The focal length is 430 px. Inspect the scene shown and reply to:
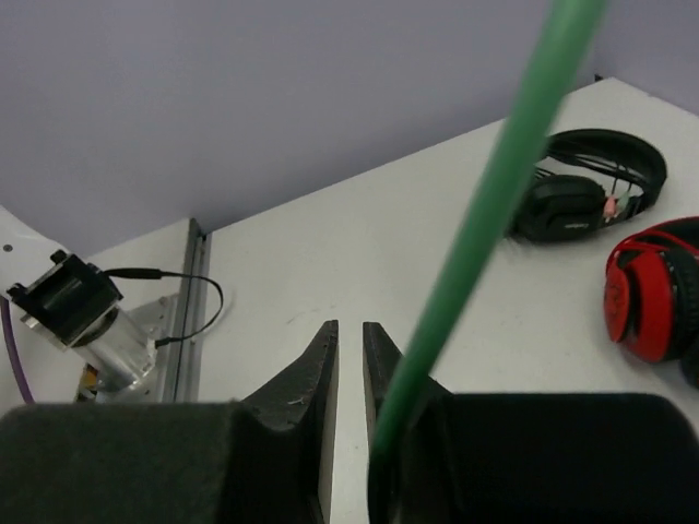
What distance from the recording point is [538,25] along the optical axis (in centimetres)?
65.4

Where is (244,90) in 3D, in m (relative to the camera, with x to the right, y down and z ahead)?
(-0.164, -0.259, 0.632)

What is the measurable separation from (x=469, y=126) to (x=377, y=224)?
0.28 metres

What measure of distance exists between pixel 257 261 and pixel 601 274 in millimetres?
429

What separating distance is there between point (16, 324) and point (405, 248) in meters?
0.63

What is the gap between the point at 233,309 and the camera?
1.823 ft

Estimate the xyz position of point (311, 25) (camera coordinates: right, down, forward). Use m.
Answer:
(-0.060, -0.336, 0.598)

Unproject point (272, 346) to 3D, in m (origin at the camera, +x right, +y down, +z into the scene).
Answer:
(-0.094, 0.093, 0.489)

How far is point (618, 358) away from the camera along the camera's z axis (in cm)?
36.0

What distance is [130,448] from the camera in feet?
0.12

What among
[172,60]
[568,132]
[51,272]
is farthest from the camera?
[172,60]

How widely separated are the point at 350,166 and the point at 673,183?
0.46 m

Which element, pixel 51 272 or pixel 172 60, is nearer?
pixel 51 272

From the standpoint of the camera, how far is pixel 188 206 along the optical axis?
731 mm

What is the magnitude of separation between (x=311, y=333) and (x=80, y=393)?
298mm

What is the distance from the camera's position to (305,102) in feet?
2.17

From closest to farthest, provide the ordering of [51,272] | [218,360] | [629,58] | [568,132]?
[51,272]
[218,360]
[568,132]
[629,58]

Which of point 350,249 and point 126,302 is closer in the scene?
point 350,249

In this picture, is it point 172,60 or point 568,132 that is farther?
point 172,60

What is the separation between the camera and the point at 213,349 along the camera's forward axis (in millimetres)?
513

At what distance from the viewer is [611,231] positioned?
0.46 metres

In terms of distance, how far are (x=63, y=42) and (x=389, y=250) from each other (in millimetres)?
503

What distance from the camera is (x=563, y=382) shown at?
360 millimetres
